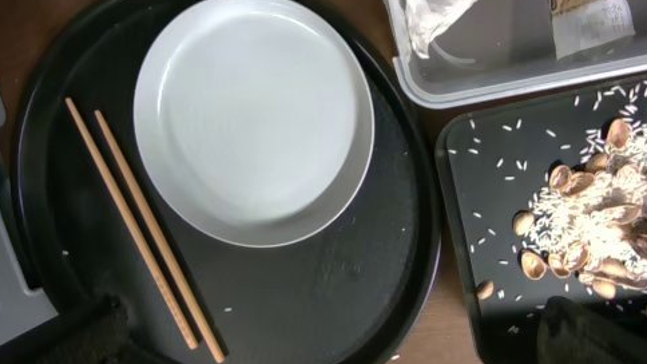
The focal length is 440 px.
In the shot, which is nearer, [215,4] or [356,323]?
[215,4]

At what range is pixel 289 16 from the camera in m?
0.304

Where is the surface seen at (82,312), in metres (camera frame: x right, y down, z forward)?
(-0.045, 0.024, 0.082)

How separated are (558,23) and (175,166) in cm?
28.5

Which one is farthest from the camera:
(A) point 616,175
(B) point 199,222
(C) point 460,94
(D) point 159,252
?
(D) point 159,252

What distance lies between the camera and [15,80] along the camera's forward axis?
1.239 feet

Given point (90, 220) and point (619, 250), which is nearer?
point (619, 250)

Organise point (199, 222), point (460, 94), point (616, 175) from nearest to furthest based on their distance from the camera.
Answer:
point (460, 94) < point (616, 175) < point (199, 222)

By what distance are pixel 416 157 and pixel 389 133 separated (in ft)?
0.085

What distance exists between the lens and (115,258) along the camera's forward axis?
394 mm

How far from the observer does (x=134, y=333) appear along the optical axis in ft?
1.341

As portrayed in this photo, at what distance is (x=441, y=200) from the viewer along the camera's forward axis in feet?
1.022

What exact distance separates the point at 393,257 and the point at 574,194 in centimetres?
13.5

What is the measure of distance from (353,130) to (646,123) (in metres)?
0.195

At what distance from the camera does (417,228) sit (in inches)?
12.81

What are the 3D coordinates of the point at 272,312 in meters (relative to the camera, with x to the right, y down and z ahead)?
(-0.043, 0.109, 0.370)

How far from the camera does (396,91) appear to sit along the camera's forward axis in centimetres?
29.2

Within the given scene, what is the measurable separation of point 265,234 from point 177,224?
8.1 cm

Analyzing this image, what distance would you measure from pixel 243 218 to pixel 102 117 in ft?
0.485

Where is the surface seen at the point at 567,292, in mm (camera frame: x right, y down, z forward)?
(178, 80, 316)

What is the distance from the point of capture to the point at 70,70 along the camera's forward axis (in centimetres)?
35.7

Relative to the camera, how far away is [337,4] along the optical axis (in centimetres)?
30.3

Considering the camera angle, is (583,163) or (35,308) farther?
(35,308)
